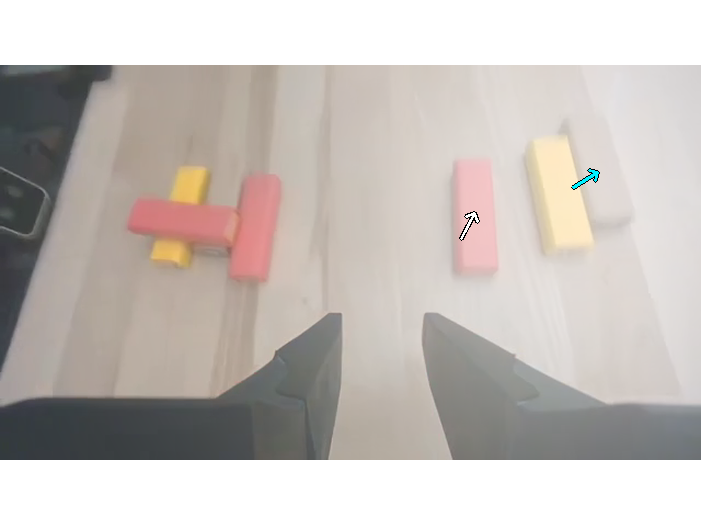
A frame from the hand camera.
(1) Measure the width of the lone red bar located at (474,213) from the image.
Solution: ~26 mm
